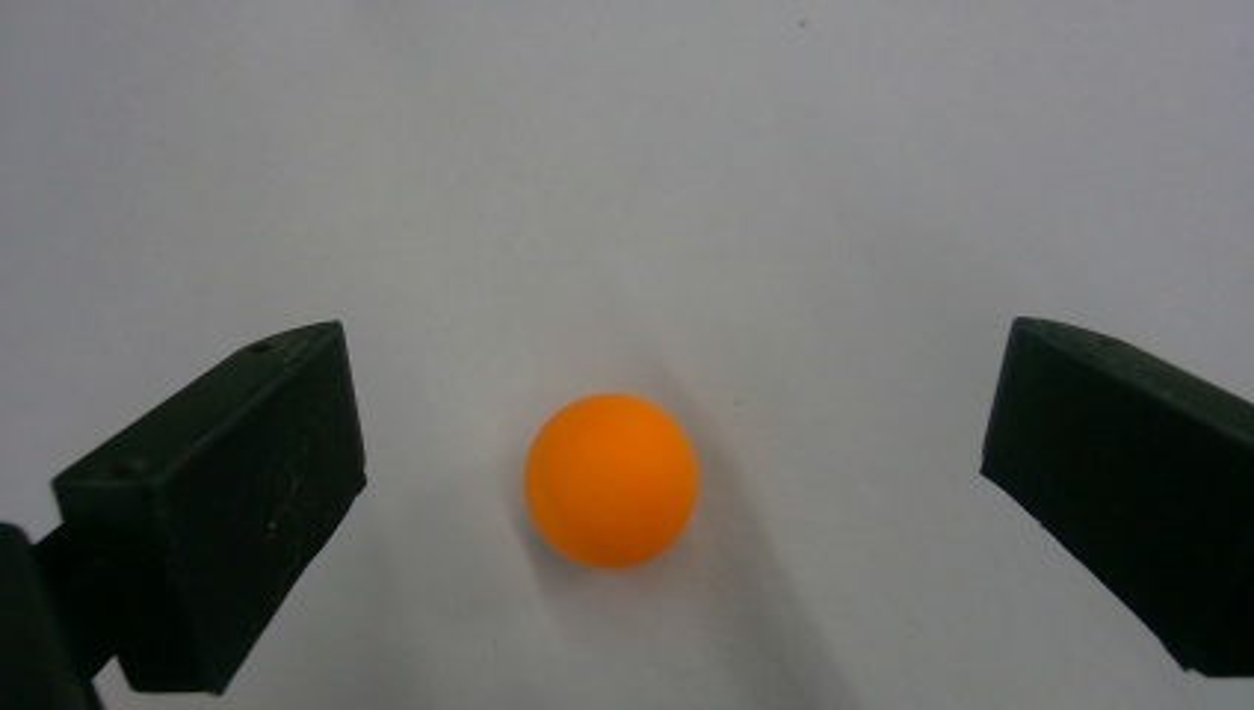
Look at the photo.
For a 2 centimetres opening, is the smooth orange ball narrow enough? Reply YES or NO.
NO.
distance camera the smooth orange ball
14.1 centimetres.
